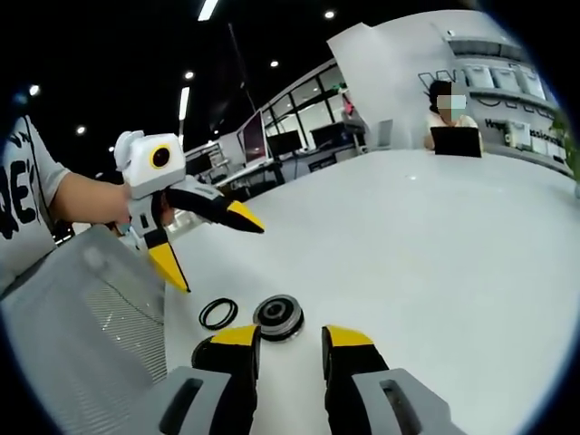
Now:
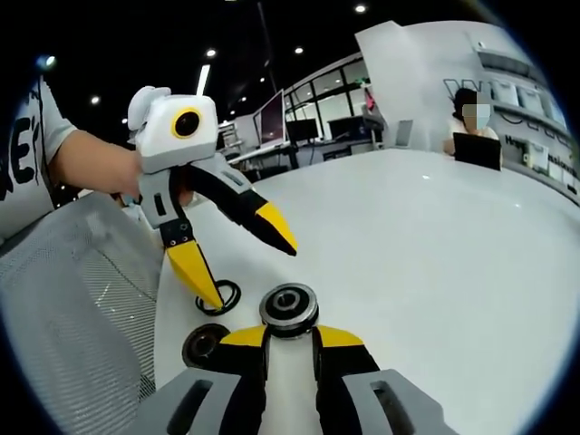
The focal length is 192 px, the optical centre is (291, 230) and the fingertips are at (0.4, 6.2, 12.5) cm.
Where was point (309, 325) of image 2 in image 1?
[295, 330]
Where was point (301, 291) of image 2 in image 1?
[287, 301]
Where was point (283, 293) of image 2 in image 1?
[271, 304]
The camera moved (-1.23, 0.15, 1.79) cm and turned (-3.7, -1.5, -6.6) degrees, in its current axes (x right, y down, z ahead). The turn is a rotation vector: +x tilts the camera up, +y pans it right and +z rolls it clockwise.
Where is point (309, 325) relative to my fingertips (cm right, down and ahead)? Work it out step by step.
Same point in image 1: (295, 330)
Lens distortion: too large to triangulate
Depth: about 11.8 cm
Right of the camera: about 1.2 cm
Down from the camera: about 6.5 cm
From the fingertips = (right, down, depth) - fingertips = (1.2, 6.5, 11.8) - (0.4, 6.2, 12.5) = (0.8, 0.3, -0.7) cm
Between the fingers? yes
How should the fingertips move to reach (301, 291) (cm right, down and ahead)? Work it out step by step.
Same point in image 1: (287, 301)
Lens distortion: small
Without the rotation = (287, 301) rotated by (3.7, 1.5, 6.6) degrees = (285, 287)
Shift in x = 285 - 301 = -16 px
Pixels from centre = 285 - 291 = -6 px
Depth = (focal length * move right - pixels from centre * move ahead) / shift = (192 * (-1.23) - (-6) * 1.79) / (-16) = (-236.16 - (-10.74)) / (-16) = -225.42 / (-16) = 14.1 cm
Right of the camera: about 0.7 cm
Down from the camera: about 4.7 cm
From the fingertips = (right, down, depth) - fingertips = (0.7, 4.7, 14.1) - (0.4, 6.2, 12.5) = (0.3, -1.5, 1.6) cm
Between the fingers? no
